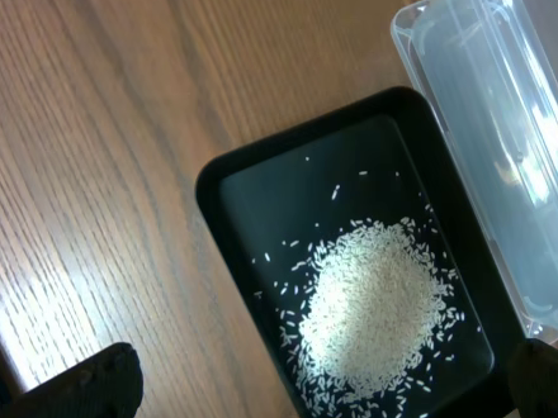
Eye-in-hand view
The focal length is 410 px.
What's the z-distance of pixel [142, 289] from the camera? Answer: The depth is 29.8 cm.
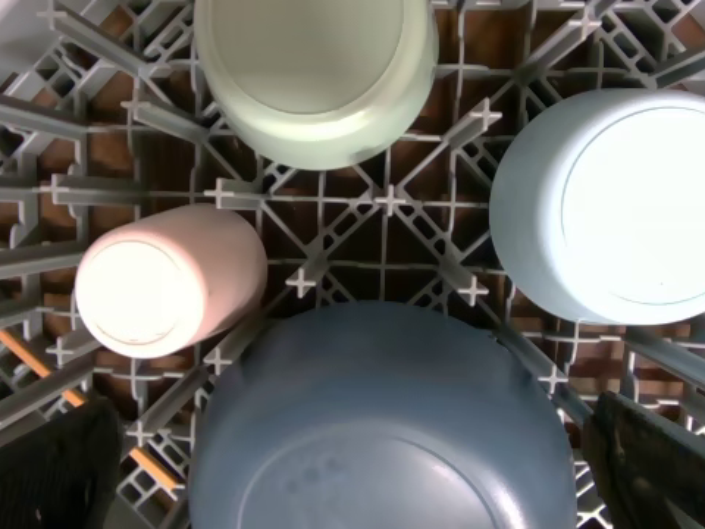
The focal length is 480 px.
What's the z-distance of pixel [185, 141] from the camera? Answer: The depth is 28.8 cm.
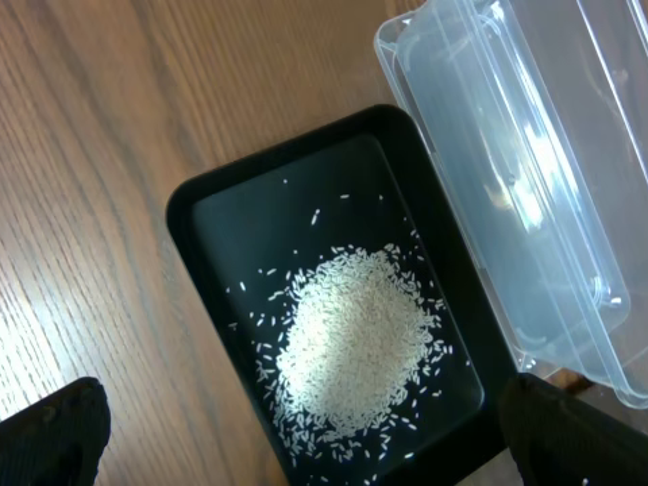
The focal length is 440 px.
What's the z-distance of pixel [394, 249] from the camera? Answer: The depth is 34.7 cm.
